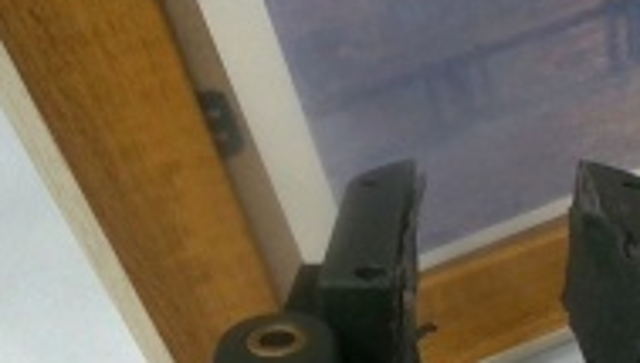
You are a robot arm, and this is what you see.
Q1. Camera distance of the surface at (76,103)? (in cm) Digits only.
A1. 9.9

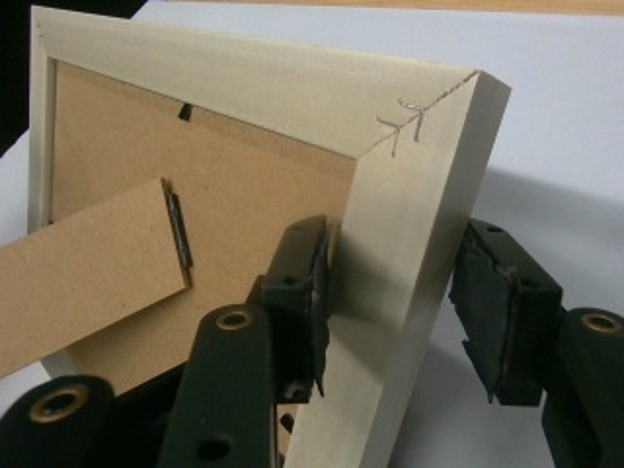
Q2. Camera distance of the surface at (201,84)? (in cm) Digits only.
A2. 13.8

